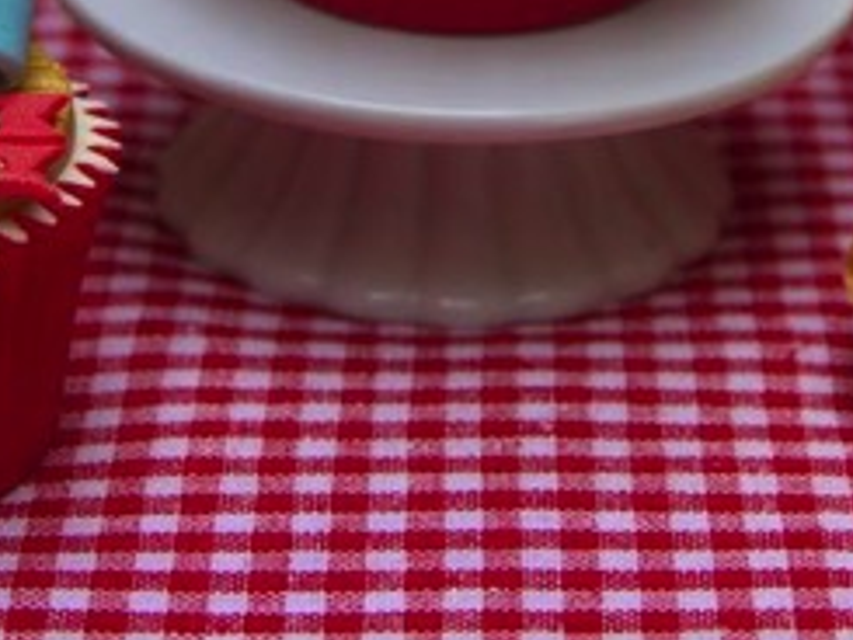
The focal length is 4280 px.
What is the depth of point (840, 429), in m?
0.583
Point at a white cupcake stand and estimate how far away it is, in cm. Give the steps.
Pixel: (447, 113)
Edge pixels: (71, 8), (823, 50)
Span in the image = √((823 − 71)² + (50 − 8)²) = 753 px
True span ≈ 10.8 cm
Distance from the camera = focal length × true span / span in the image = 4280 × 10.8 / 753 = 61.4 cm
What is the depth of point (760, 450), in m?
0.578
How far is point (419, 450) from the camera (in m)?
0.576
